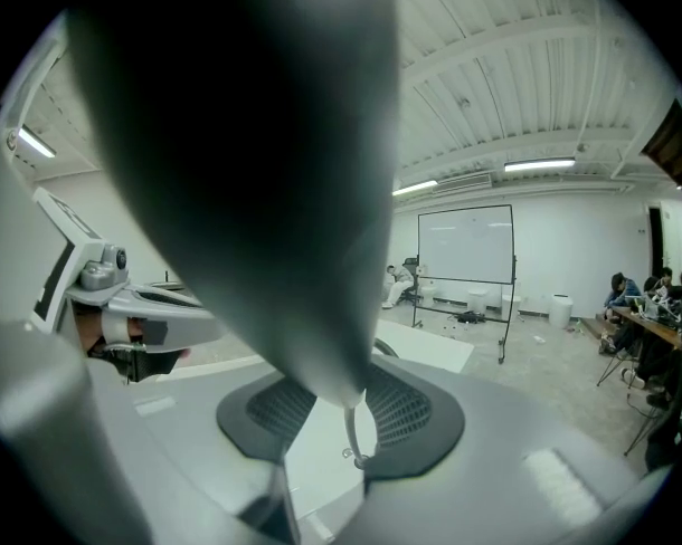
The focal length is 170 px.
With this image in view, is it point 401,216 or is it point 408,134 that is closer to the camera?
point 408,134

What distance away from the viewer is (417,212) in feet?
13.29

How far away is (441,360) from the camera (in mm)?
845

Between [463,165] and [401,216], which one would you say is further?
[401,216]

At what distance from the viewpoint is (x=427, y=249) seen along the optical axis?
2045 millimetres

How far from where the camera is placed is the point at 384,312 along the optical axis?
319.7 cm

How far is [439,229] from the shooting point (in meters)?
1.90

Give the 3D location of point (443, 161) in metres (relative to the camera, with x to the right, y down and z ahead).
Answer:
(1.622, -1.778, 2.155)

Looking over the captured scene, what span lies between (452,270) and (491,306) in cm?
212.6

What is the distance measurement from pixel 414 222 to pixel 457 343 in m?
3.95

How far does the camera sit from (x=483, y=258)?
1548 mm

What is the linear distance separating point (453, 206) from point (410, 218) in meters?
1.17

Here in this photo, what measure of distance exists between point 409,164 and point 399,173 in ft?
0.85

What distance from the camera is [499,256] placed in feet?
4.65

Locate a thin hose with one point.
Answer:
(348, 428)

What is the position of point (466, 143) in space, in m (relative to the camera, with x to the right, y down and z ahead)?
(1.831, -1.896, 1.754)

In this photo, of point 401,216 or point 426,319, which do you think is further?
point 401,216

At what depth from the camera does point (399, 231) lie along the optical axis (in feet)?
14.83
